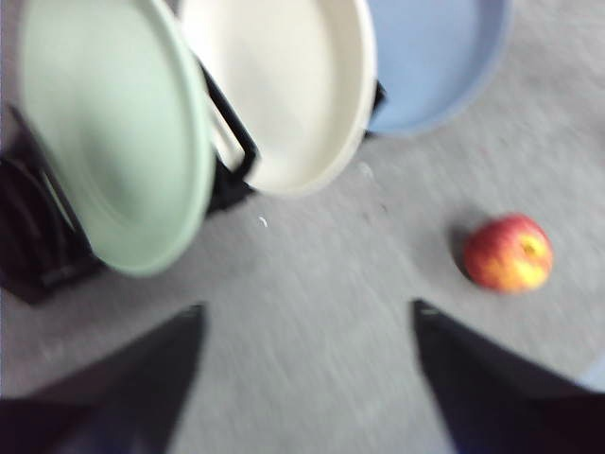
**Question:** How far are the tips of the gripper jaws from the green plate at (114, 132) in meters? Format: JSON
**Answer:** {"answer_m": 0.233}

